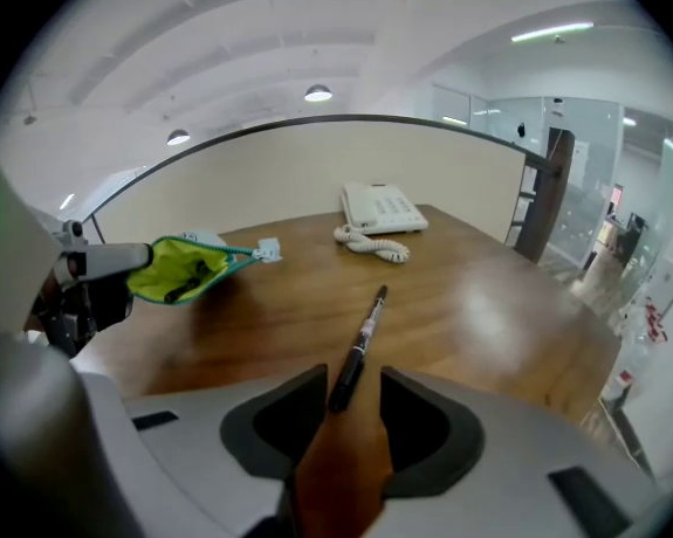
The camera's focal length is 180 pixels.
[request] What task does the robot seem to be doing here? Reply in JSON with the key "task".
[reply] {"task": "putting a pen into a zippered pouch"}
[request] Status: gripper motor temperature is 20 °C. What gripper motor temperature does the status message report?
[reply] The reported gripper motor temperature is 20 °C.
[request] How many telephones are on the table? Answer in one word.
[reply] One
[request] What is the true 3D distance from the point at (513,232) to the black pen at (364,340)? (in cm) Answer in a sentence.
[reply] The distance is about 128.3 cm.
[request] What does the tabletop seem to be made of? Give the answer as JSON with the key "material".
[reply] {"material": "wood"}
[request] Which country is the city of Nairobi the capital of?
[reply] Nairobi is the capital of Kenya.
